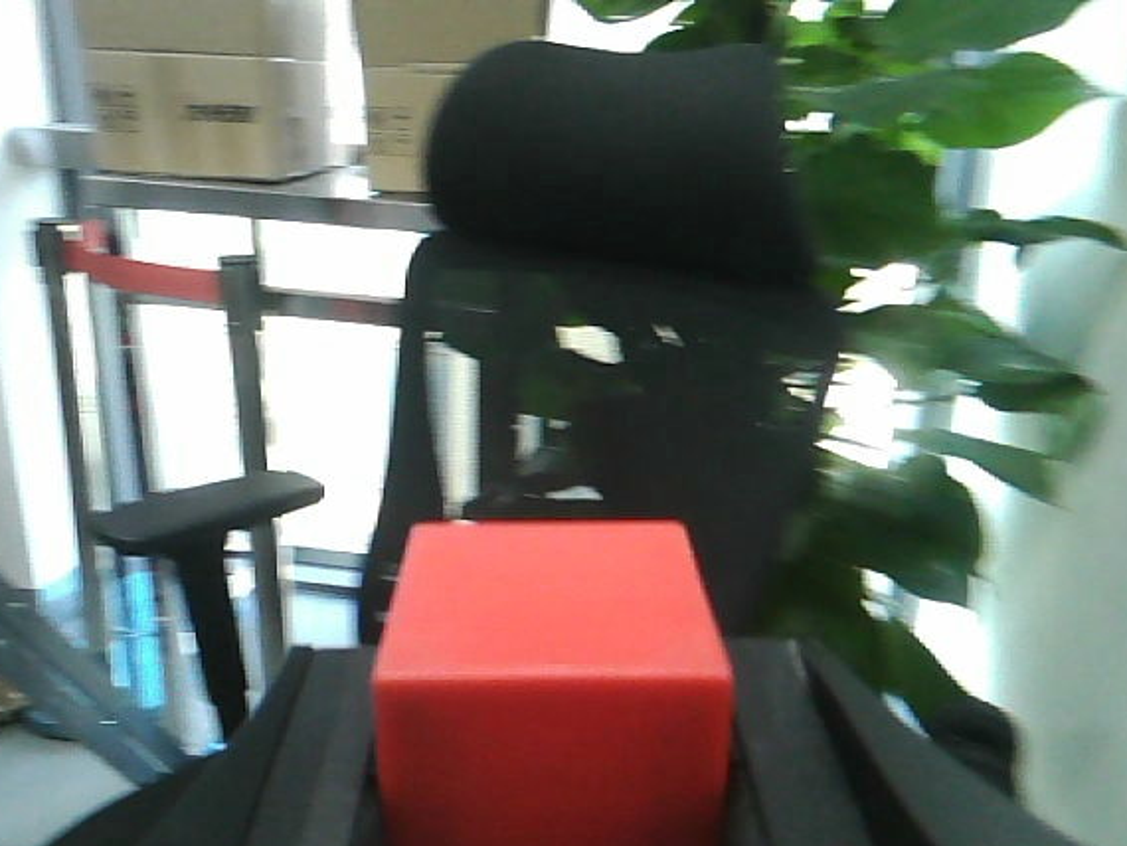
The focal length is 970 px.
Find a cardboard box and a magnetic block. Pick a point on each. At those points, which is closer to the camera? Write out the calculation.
Cardboard box: at (173, 34), depth ≈ 145.5 cm
Magnetic block: at (554, 680), depth ≈ 8.1 cm
Comparison: 8.1 < 145.5
Closer to the camera: magnetic block
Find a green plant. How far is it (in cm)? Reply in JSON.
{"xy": [870, 176], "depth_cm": 91.9}
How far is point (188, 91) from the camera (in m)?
1.480
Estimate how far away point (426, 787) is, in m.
0.084
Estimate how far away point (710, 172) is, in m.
0.862
